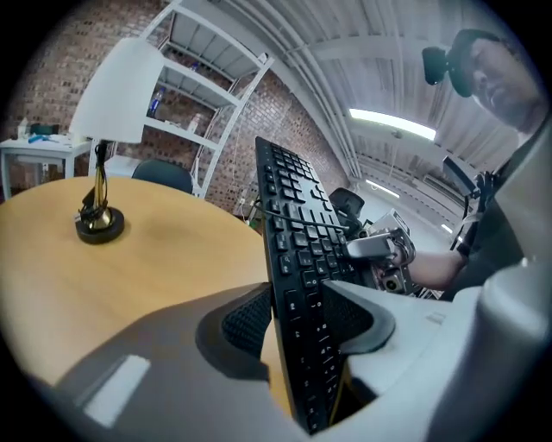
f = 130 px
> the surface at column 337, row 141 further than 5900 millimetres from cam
No.
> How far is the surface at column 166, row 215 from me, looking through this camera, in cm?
About 36.1 centimetres from the camera.
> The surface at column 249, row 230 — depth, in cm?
The surface at column 249, row 230 sits about 58.8 centimetres away.
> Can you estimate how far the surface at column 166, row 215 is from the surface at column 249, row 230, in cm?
They're about 34.0 centimetres apart.
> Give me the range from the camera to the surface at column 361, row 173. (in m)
Roughly 4.666 metres.
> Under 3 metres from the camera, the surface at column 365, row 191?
No.
